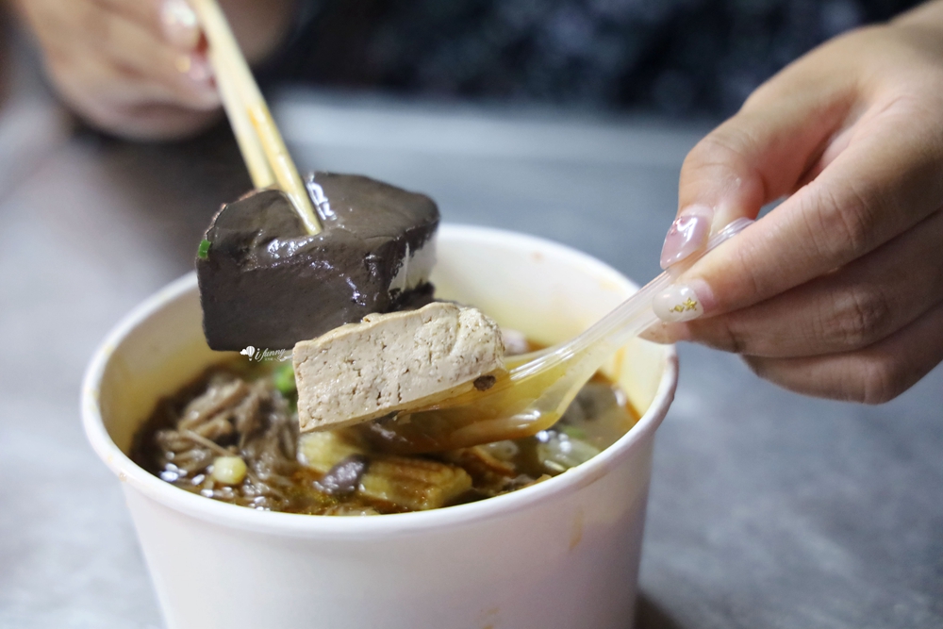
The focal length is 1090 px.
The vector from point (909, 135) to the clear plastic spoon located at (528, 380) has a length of 9.7 centimetres.
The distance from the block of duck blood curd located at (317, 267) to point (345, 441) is 5.2 centimetres.
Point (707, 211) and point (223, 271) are 10.4 centimetres apart.
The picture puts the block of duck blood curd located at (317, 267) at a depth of 22.7 centimetres.
